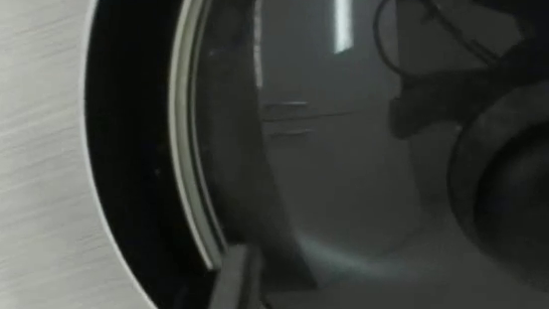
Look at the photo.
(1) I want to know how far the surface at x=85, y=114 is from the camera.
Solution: 226mm
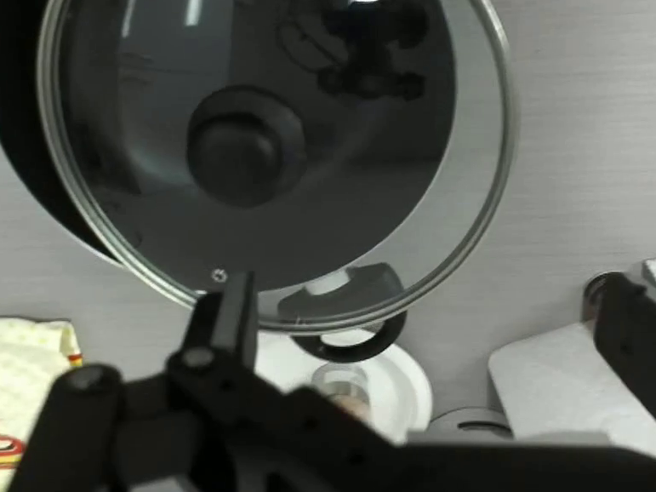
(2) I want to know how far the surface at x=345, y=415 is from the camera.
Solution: 96mm
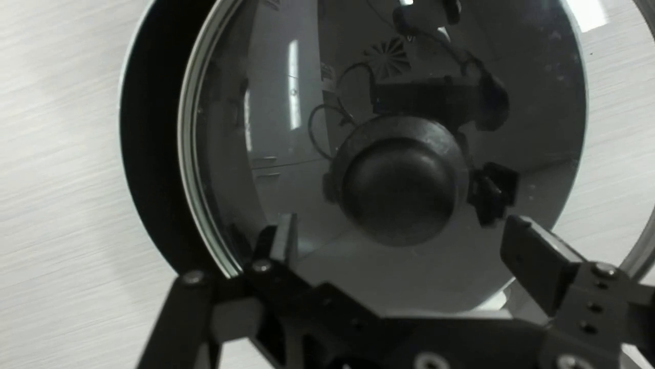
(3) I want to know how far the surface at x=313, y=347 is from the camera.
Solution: 101mm
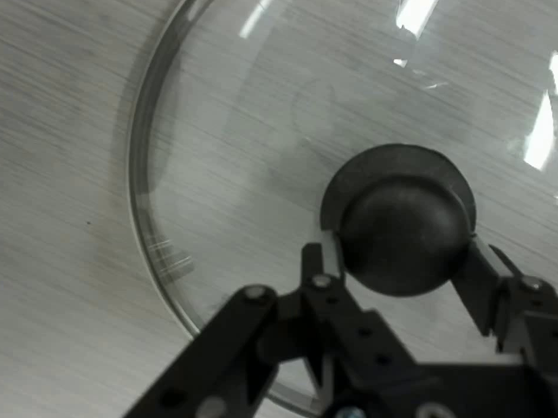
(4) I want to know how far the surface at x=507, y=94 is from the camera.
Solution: 186mm
